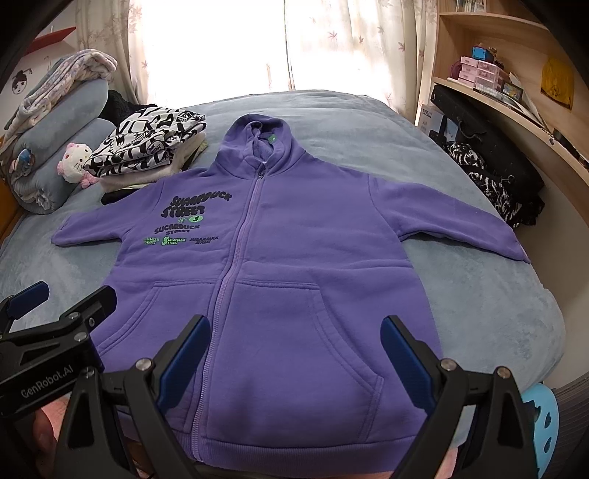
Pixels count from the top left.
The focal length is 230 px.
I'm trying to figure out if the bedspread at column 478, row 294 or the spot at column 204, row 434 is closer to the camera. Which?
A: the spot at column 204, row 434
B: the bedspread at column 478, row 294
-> A
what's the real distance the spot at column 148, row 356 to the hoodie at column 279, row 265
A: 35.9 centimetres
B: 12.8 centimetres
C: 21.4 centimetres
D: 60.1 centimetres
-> C
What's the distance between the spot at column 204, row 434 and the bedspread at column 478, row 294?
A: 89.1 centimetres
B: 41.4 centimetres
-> B
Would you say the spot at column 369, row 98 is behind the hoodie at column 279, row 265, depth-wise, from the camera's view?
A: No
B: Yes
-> B
